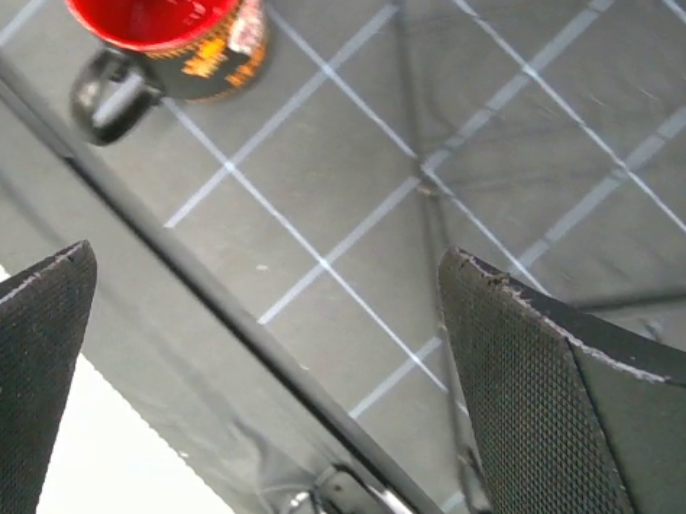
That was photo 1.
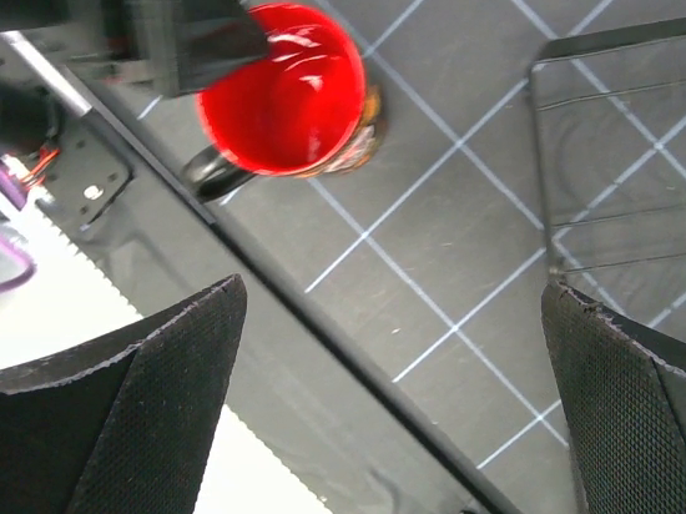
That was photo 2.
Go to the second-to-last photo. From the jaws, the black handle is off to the left as seen in the photo.
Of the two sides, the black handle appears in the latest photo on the left.
